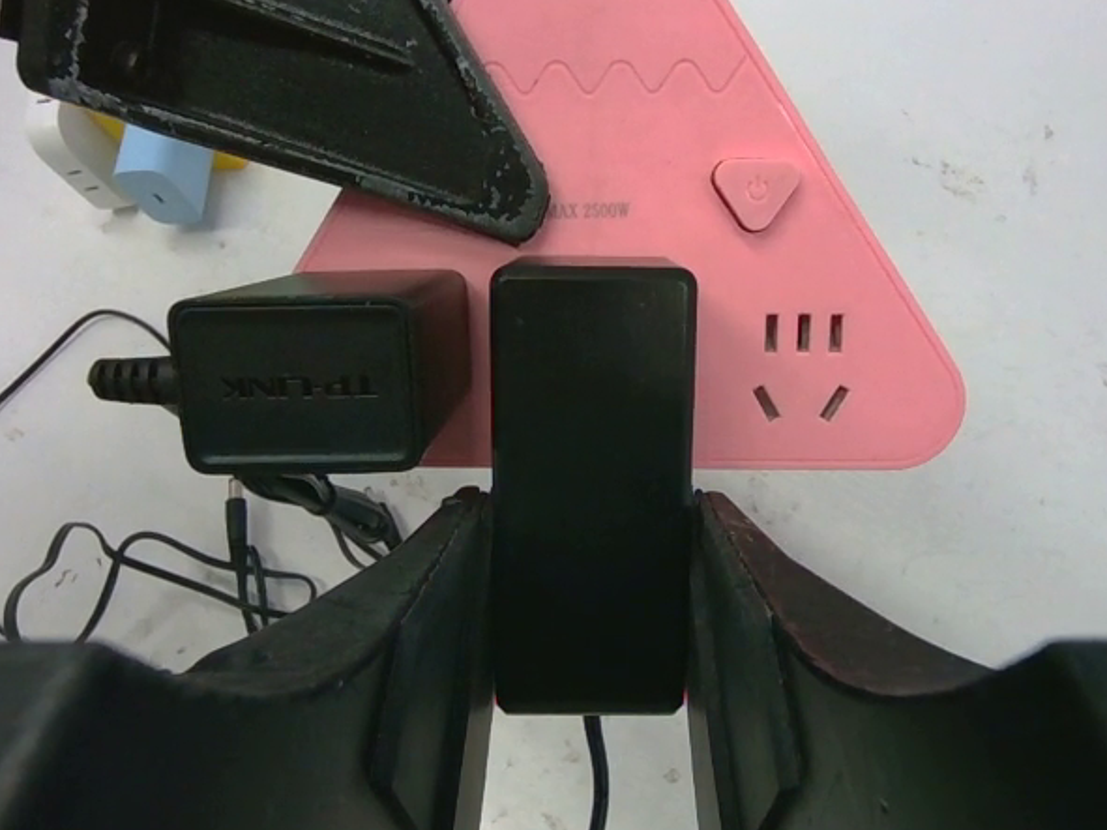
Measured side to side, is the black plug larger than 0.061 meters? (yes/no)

no

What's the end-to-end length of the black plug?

It measures roughly 0.068 meters.

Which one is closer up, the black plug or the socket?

That would be the black plug.

